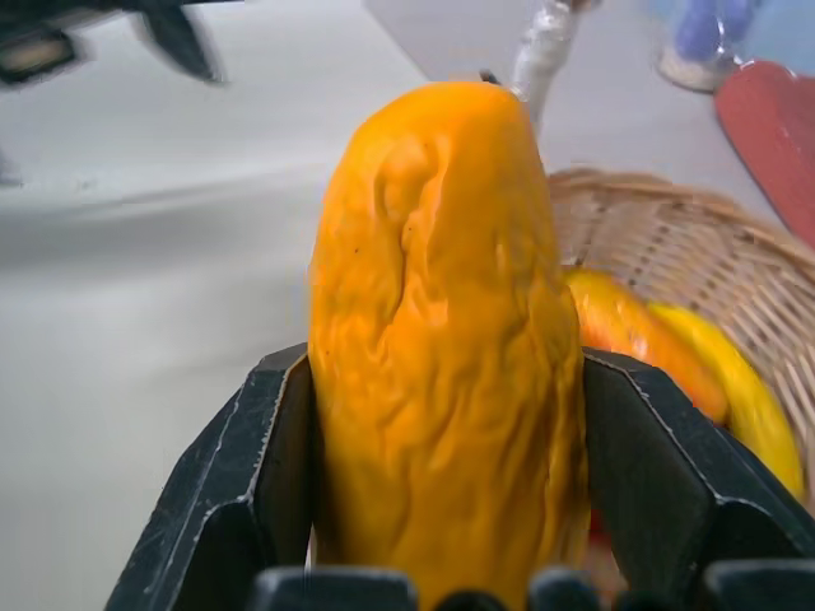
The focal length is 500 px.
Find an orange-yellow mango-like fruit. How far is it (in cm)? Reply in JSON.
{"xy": [439, 345], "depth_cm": 7.3}
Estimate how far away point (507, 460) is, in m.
0.072
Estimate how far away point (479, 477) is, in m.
0.071
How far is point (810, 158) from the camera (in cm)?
40.4
